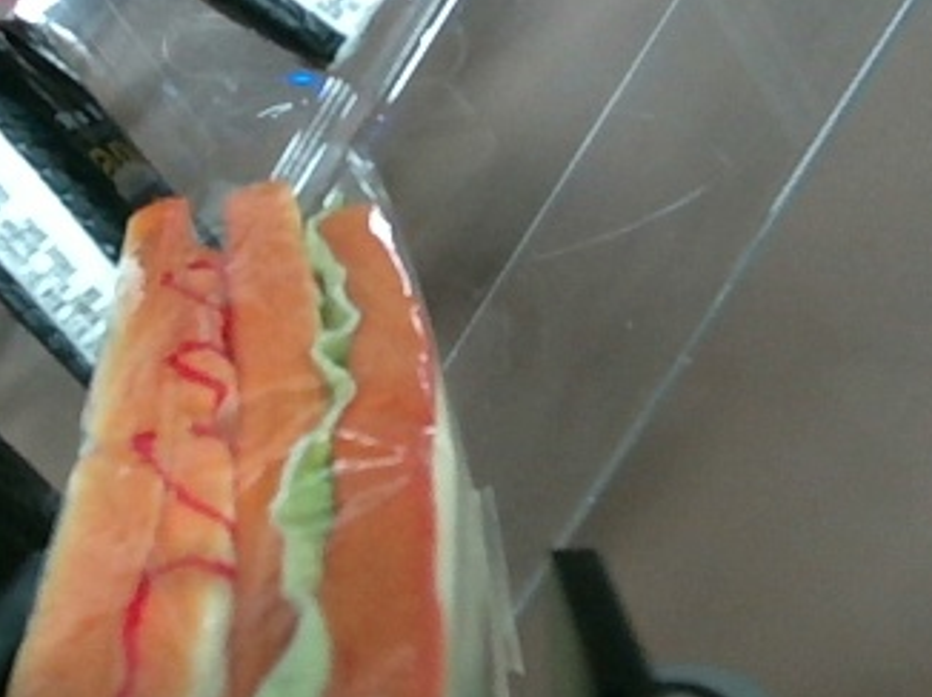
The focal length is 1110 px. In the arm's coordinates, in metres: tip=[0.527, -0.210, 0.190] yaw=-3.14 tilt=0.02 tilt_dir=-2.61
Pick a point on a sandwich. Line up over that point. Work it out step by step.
Sandwich: at (253, 492)
Where the gripper would land: (323, 585)
Error right in the picture ≈ -0.007 m
Error up in the picture ≈ 0.021 m
Picture right, in the arm's axes = (cos(yaw), sin(yaw)) = (cos(-3.14), sin(-3.14)) = (-1.000, -0.002)
Picture up, in the arm's axes = (-sin(yaw), cos(yaw)) = (0.002, -1.000)
Move = error right · picture right + error up · picture up = -0.007 · (-1.000, -0.002) + 0.021 · (0.002, -1.000) = (0.007, -0.021) m
Goal = tip + move = (0.527, -0.210) + (0.007, -0.021) = (0.534, -0.231) m
Distance to move = √(0.007² + (-0.021)²) = 0.022 m
Lined up already (within 0.02 m)? 0.022 ≥ 0.02, so no
